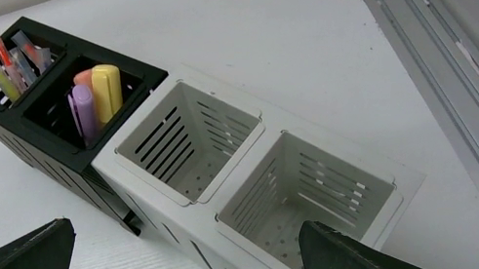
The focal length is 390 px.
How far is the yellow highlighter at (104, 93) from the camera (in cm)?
31.8
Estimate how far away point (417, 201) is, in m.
0.336
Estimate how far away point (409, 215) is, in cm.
33.2
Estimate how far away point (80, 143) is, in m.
0.379
